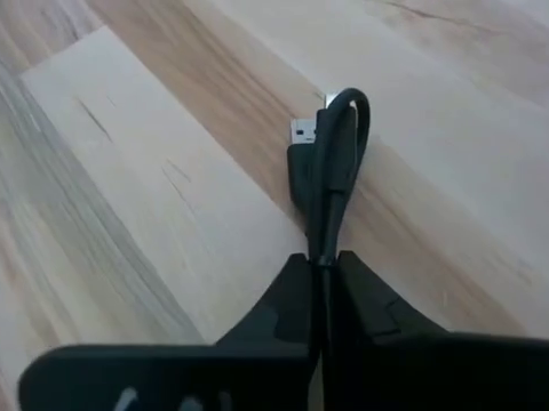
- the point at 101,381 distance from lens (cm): 3.3
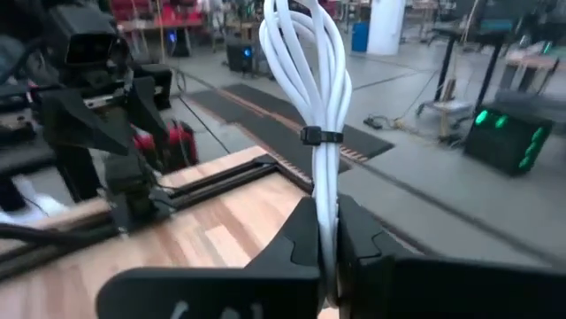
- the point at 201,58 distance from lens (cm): 606.2
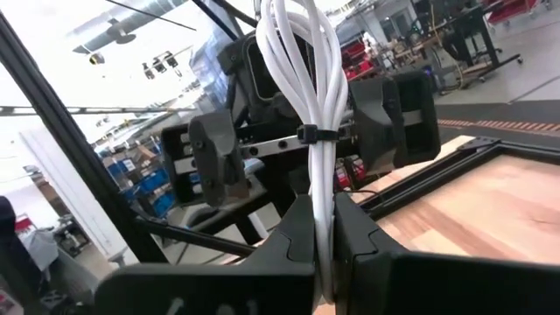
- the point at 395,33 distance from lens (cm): 493.2
